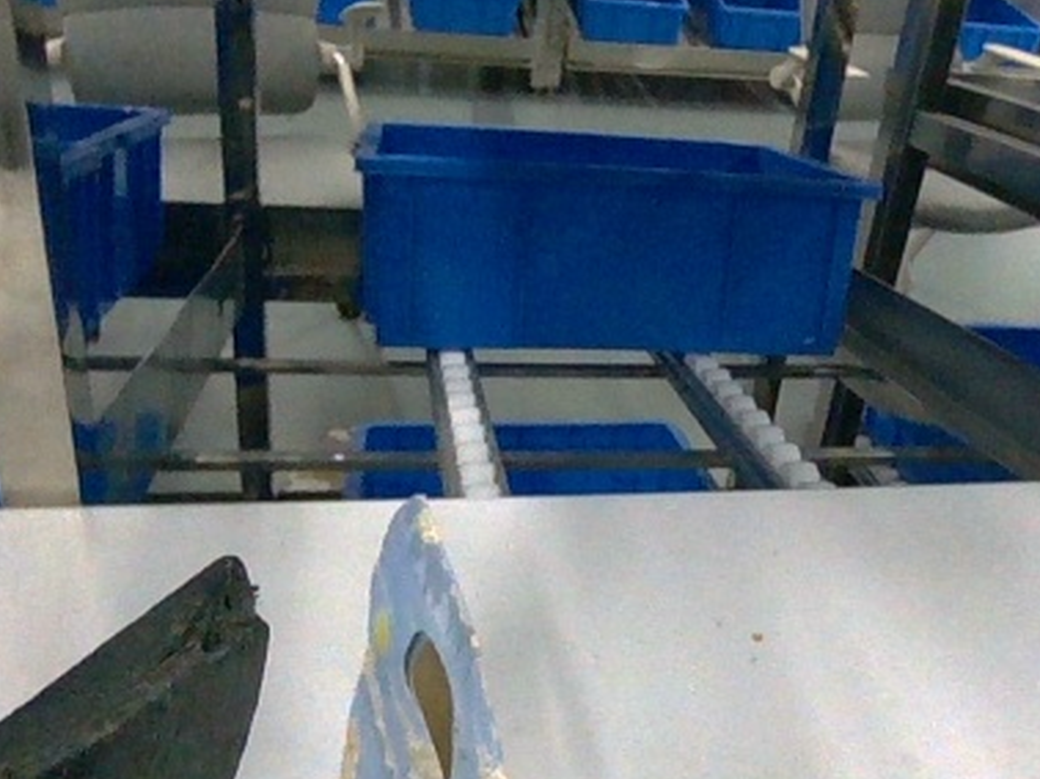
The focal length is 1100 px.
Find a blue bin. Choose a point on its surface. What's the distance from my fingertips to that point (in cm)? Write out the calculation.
Where the fingertips would meet: at (725, 597), depth ≈ 10.1 cm
Blue bin: at (504, 240), depth ≈ 96.9 cm
Forward = object depth − fingertip depth = 96.9 − 10.1 = 86.8 cm
Right of the fingertips ≈ -11.7 cm
Down from the fingertips ≈ -11.7 cm
Straight-line distance = √(forward² + right² + down²) = √(86.8² + (-11.7)² + (-11.7)²) = 88.4 cm
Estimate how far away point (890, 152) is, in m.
1.264
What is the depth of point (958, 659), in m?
0.515
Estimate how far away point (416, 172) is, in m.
0.929
